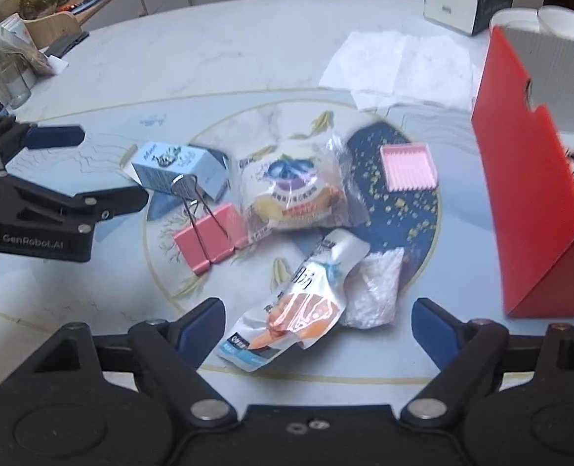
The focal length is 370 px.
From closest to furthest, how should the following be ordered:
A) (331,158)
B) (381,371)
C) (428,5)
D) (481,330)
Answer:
(481,330) → (381,371) → (331,158) → (428,5)

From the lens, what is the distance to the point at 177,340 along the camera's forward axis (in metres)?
0.097

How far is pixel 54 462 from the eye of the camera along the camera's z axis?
0.130 ft

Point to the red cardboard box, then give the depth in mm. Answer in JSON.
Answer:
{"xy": [546, 236], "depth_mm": 161}

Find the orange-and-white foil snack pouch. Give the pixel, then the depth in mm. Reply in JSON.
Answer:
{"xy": [293, 304], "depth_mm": 213}

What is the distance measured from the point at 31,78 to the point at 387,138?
65.2 centimetres

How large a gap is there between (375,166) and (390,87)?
0.115 m

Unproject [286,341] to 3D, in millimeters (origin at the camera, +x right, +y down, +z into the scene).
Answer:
(-1, 59, 196)

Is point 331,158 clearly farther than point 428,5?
No

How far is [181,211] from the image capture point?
30.4cm

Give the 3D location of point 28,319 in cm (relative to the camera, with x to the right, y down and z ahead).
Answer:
(-23.4, 7.9, 26.5)

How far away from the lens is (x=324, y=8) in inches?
19.52

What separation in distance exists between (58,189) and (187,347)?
0.346m

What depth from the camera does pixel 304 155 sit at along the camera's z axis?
0.254m

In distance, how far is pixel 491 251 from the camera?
24.0 centimetres

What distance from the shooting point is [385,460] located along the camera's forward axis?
0.045 m

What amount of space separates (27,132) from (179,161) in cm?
13.1

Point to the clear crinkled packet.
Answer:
(374, 285)

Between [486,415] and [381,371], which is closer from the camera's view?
[486,415]

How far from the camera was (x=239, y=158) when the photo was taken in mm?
329
